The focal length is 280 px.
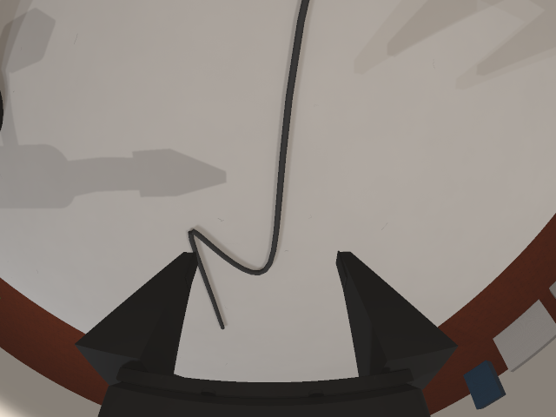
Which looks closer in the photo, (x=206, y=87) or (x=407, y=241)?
(x=206, y=87)

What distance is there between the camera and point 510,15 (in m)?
0.150

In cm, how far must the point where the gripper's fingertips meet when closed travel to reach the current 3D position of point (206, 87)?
14.0

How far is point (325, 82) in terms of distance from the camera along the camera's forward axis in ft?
0.651

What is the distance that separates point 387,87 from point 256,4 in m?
0.121

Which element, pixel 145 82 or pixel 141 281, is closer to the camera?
pixel 145 82

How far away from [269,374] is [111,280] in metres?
0.314

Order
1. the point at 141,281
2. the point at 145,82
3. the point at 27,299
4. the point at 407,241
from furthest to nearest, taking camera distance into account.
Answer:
the point at 27,299, the point at 141,281, the point at 407,241, the point at 145,82

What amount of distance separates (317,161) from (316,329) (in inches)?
9.65

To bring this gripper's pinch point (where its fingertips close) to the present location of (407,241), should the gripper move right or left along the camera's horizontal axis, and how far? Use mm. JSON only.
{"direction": "right", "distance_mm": 148}

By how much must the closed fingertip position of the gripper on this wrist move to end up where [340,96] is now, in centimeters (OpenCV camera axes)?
(5.5, -11.6, 5.4)

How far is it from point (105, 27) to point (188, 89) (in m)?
0.097

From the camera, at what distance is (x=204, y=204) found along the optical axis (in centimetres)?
25.3

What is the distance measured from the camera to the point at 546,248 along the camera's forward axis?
1.260 metres

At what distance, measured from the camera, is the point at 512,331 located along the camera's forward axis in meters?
1.666

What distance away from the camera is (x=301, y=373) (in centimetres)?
43.6

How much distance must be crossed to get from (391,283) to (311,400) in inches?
10.96

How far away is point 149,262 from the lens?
11.46 inches

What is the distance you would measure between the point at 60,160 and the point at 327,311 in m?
0.361

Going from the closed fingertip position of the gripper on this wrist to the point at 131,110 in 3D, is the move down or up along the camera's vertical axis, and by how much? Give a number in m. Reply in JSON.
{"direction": "up", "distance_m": 0.110}

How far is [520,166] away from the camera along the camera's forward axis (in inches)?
9.16

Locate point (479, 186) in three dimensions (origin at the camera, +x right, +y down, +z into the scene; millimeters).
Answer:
(220, -24, 246)

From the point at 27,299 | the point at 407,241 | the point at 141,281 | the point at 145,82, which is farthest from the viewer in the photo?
the point at 27,299

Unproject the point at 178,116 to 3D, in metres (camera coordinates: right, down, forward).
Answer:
(-0.082, -0.075, 0.210)

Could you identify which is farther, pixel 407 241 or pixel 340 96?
pixel 407 241

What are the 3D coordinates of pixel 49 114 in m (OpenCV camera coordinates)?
(-0.223, -0.092, 0.196)

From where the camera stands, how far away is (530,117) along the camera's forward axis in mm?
202
